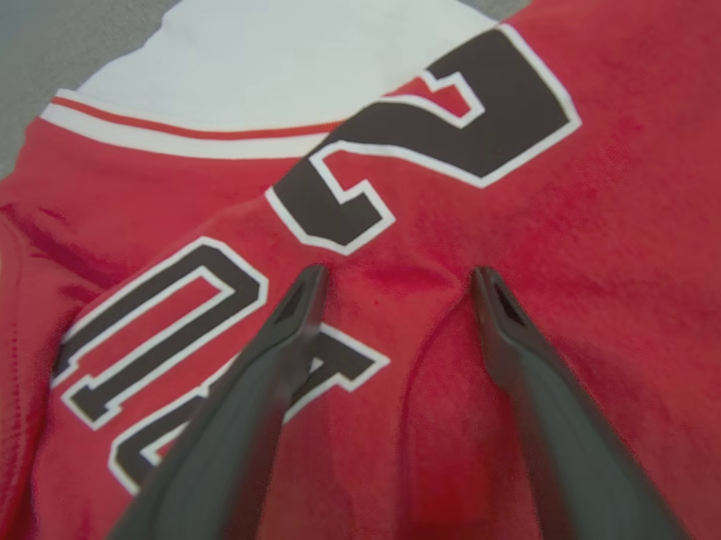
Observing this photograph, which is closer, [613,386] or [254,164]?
[613,386]

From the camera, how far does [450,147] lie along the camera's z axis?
93mm

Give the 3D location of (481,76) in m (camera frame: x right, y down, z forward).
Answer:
(0.033, -0.053, 0.095)

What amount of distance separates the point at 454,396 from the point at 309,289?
0.145 ft

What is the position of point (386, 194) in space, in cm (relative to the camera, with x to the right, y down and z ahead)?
(0.7, -2.0, 9.6)

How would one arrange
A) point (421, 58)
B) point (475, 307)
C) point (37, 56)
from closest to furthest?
point (475, 307) < point (421, 58) < point (37, 56)

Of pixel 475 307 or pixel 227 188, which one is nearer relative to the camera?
pixel 475 307

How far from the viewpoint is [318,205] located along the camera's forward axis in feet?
0.328

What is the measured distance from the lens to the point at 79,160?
14.7 cm

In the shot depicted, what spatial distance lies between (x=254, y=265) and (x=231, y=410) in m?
0.047

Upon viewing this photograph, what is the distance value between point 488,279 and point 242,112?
11.2 cm

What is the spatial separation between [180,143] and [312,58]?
60 millimetres

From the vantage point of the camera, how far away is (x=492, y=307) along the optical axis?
82 mm

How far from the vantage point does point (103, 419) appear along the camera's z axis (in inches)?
4.04

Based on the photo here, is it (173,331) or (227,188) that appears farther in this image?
(227,188)

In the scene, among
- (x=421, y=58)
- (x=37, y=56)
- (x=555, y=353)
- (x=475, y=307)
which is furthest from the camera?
(x=37, y=56)

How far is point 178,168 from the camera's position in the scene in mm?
138

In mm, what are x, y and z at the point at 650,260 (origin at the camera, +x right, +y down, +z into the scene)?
(75, -2, 88)

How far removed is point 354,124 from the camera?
0.328 ft

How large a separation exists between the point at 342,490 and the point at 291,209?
71mm

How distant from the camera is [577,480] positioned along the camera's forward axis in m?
0.053

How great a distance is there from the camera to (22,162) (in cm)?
15.3

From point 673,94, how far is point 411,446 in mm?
117
